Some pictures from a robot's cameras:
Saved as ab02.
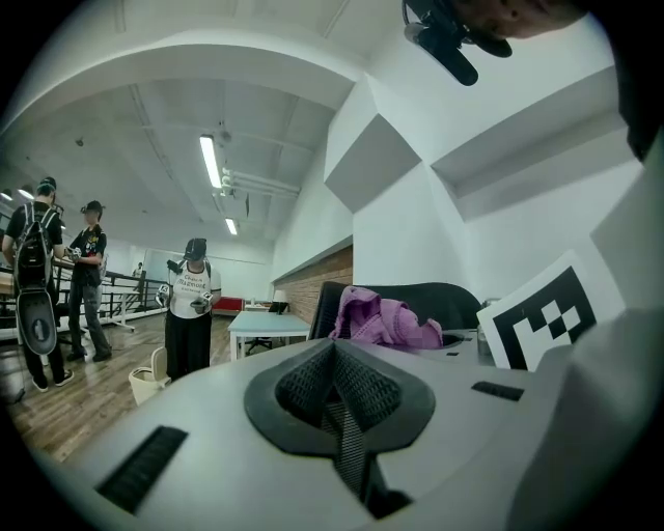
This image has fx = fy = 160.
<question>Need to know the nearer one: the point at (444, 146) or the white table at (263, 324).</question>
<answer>point at (444, 146)</answer>
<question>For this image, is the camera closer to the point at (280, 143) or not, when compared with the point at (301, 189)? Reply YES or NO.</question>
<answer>YES.</answer>
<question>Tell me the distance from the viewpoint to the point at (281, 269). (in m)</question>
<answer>3.06</answer>
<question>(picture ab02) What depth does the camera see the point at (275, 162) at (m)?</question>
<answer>2.35</answer>
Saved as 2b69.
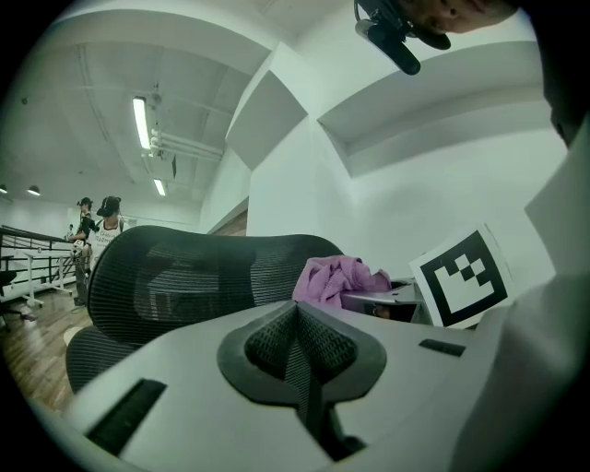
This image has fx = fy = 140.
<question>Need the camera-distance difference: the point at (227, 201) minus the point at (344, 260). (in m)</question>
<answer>1.09</answer>
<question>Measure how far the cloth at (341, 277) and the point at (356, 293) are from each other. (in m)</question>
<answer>0.03</answer>
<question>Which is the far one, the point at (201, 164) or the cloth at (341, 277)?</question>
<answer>point at (201, 164)</answer>
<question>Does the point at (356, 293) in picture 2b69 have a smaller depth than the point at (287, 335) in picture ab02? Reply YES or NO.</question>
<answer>YES.</answer>
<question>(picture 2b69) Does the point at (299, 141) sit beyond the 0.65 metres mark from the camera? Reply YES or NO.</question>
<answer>NO.</answer>
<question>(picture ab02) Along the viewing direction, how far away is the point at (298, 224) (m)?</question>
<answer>2.22</answer>
